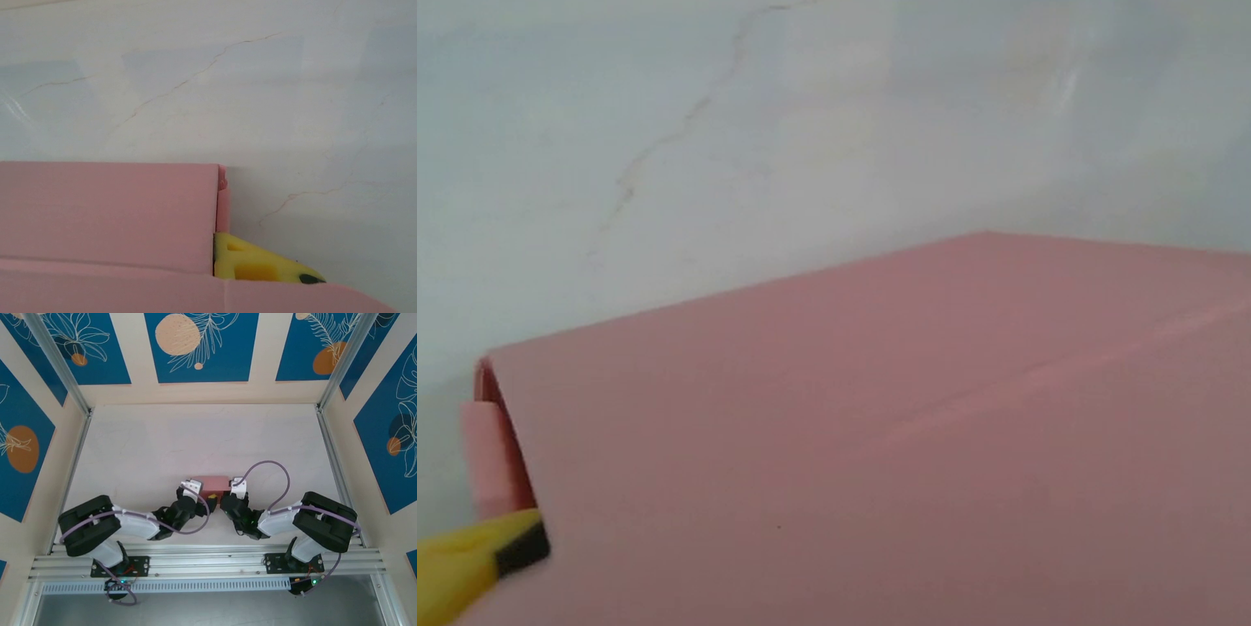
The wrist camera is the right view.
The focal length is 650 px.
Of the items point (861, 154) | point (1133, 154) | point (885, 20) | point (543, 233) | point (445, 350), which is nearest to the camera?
point (445, 350)

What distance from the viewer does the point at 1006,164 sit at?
0.904ft

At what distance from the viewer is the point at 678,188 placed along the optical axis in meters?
0.243

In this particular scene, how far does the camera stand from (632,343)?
0.183 m

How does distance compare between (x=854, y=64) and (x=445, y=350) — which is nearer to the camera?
(x=445, y=350)

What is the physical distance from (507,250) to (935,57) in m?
0.223

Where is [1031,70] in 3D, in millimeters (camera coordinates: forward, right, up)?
(330, 103, 128)

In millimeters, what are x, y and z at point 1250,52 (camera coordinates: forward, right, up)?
(377, 256, 161)

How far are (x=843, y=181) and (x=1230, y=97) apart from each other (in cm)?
23.8

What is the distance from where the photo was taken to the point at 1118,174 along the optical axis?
281mm

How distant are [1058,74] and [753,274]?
214 mm

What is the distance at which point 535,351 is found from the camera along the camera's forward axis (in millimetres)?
185

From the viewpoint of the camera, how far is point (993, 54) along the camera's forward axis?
335mm

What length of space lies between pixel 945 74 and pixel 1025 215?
0.103 meters

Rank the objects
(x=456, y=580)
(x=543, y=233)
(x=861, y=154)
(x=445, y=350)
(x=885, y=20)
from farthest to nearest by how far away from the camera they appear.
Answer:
(x=885, y=20)
(x=861, y=154)
(x=543, y=233)
(x=445, y=350)
(x=456, y=580)

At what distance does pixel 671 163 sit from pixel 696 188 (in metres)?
0.017

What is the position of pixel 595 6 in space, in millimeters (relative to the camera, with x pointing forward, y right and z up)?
(318, -117, 151)

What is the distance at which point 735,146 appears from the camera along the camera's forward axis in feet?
0.861

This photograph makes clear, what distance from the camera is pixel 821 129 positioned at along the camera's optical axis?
0.904ft

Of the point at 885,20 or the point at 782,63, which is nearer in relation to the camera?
the point at 782,63

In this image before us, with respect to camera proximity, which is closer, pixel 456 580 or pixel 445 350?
pixel 456 580

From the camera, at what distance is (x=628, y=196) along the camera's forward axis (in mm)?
238

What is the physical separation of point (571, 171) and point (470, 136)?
0.043 meters
